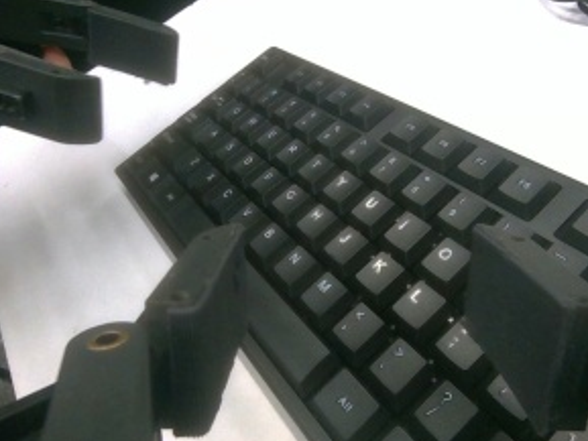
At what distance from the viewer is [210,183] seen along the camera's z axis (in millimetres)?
221

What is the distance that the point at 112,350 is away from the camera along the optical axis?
6.4 centimetres

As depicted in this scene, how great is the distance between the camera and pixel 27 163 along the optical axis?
1.119 feet

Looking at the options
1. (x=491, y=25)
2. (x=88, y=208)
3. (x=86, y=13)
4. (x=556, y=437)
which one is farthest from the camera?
(x=88, y=208)

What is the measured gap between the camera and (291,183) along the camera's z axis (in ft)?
0.66

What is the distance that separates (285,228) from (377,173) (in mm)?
45

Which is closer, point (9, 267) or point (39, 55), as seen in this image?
point (39, 55)

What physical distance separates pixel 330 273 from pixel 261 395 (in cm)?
5.3

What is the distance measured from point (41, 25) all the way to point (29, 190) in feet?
0.52

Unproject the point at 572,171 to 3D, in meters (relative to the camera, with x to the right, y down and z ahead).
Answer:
(0.116, -0.020, 0.177)

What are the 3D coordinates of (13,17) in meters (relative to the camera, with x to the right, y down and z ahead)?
(-0.117, -0.085, 0.190)

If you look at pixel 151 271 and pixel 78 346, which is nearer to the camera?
pixel 78 346

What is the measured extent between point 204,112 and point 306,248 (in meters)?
0.13

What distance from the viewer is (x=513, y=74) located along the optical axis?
225mm

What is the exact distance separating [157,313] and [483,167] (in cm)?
13.9

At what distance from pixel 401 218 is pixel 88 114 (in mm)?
113

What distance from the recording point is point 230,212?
205 millimetres

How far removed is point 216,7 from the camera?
40.5cm

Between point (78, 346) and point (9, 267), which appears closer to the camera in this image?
point (78, 346)

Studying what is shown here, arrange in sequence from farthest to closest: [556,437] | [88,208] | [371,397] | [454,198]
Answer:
[88,208], [454,198], [371,397], [556,437]

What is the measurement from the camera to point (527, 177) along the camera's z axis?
0.16 metres

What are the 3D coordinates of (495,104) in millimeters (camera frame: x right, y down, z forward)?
(101, -58, 216)

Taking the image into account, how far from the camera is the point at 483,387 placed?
0.12 m
